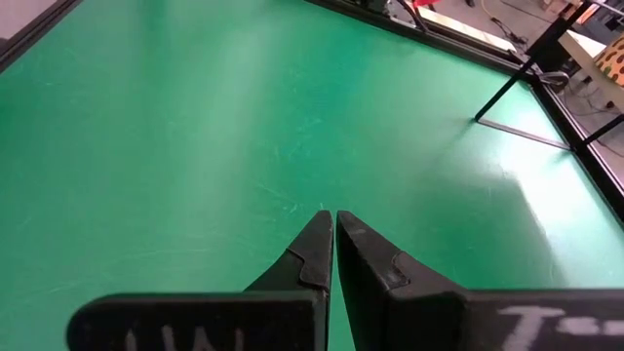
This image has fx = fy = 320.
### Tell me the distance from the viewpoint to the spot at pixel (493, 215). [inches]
About 13.7in from the camera.

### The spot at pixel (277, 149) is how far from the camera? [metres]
0.303m.

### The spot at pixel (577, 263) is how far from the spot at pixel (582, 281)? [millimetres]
It's about 21mm.

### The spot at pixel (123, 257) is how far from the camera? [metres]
0.204m.

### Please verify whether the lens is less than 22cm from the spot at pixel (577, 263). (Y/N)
N.

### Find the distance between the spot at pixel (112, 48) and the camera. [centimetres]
I'd say 31.3cm.

